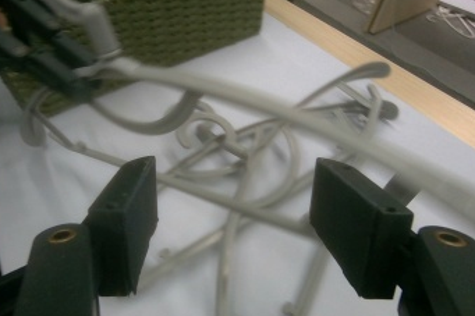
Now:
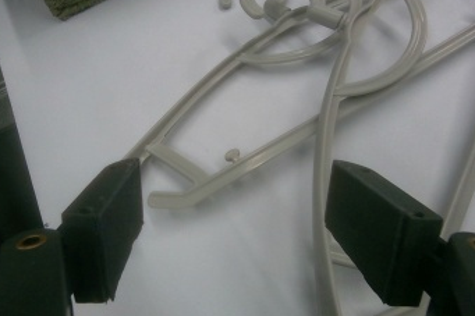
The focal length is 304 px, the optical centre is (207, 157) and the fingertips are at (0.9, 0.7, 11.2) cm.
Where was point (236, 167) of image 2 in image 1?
[170, 260]
